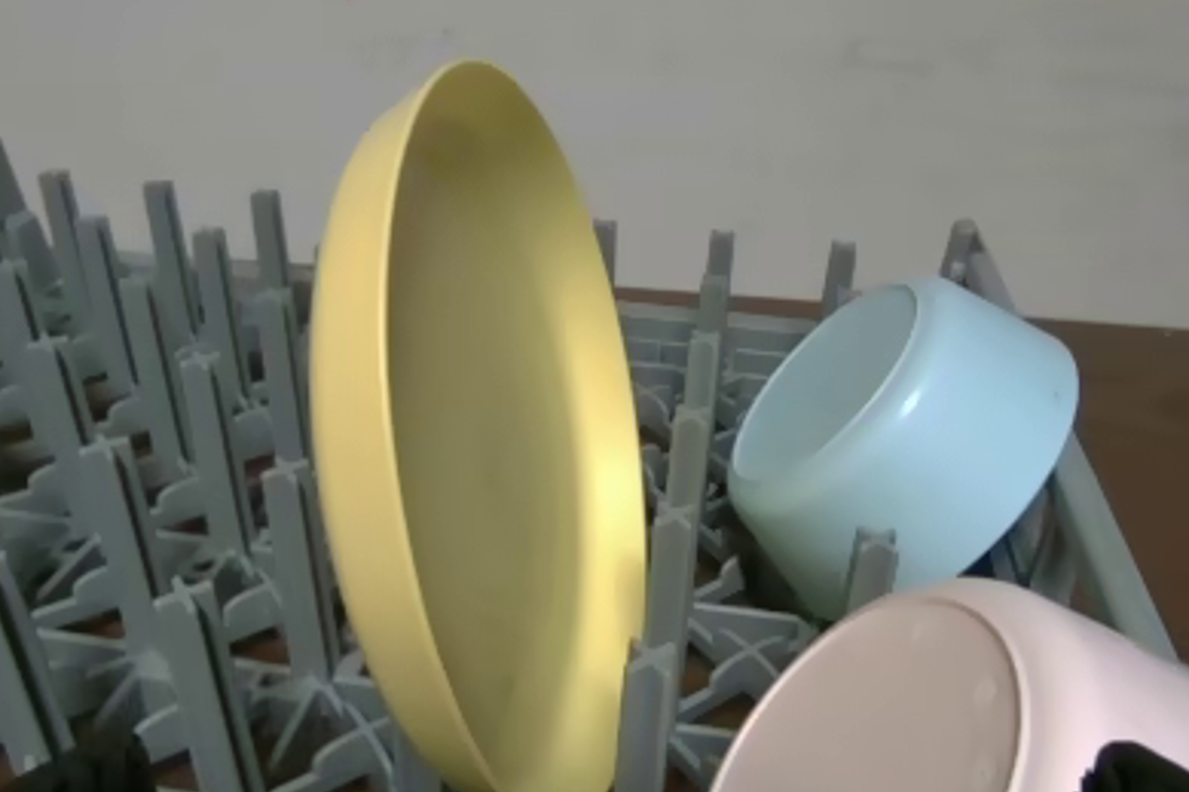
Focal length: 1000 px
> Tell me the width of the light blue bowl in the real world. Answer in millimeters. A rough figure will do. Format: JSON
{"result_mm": 104}
